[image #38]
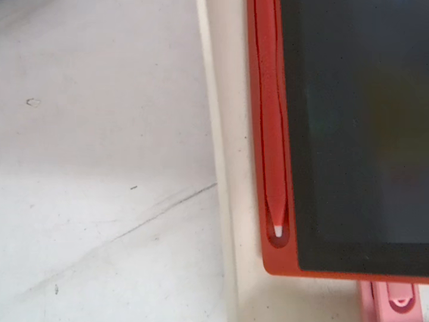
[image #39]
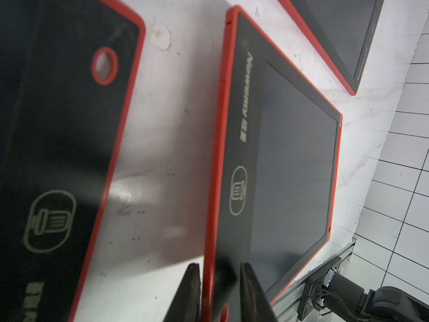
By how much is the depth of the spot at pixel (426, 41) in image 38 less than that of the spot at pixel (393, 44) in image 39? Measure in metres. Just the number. 0.223
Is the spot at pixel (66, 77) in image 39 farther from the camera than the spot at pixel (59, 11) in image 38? No.
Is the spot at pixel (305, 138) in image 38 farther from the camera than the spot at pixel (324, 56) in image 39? No.
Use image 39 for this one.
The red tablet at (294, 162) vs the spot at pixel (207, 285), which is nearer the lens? spot at pixel (207, 285)
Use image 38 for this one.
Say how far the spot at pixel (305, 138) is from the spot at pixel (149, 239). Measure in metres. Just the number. 0.082
